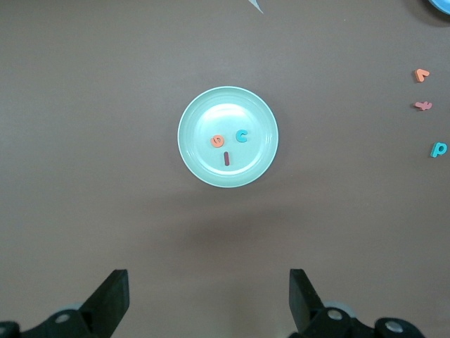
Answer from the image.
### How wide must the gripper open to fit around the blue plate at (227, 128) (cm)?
~19.6 cm.

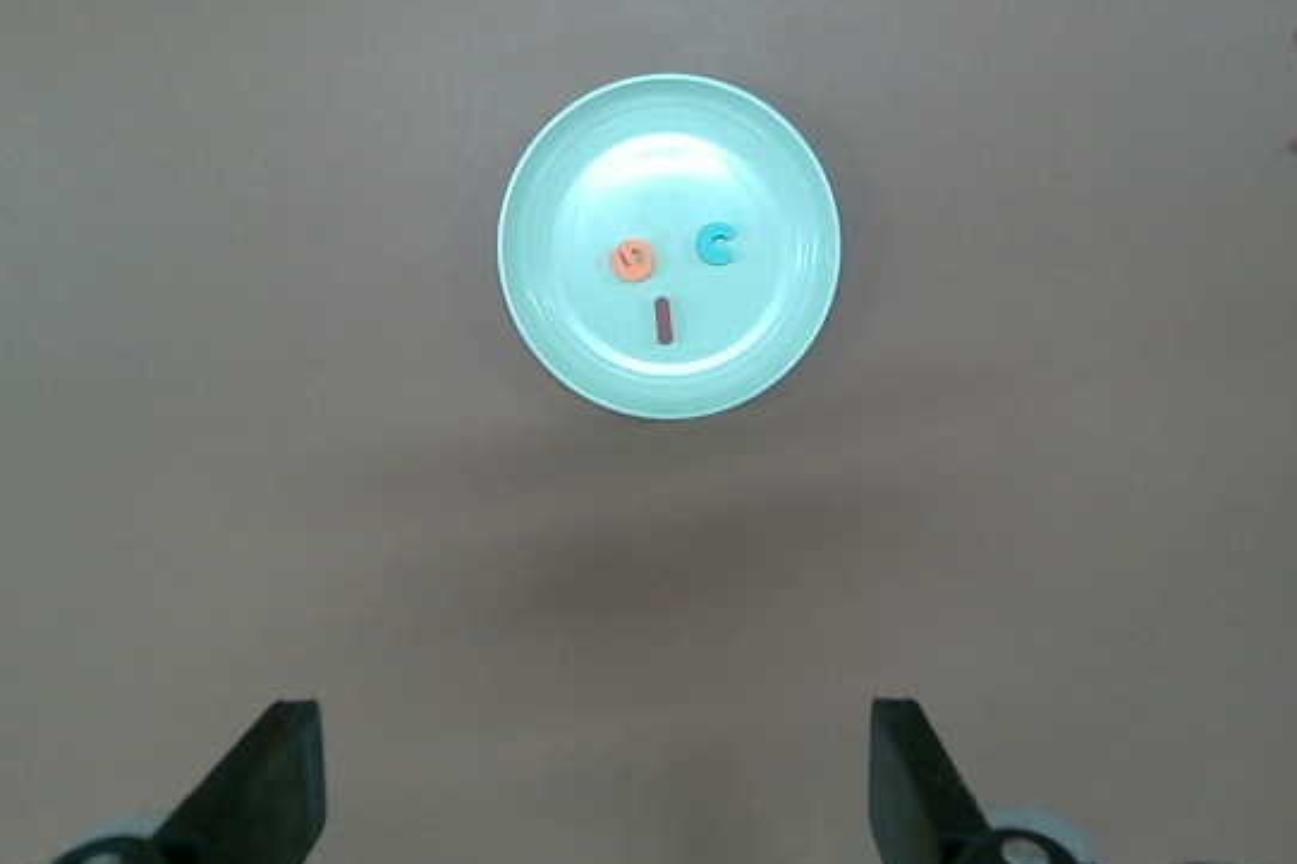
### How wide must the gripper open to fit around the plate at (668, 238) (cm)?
~19.6 cm.

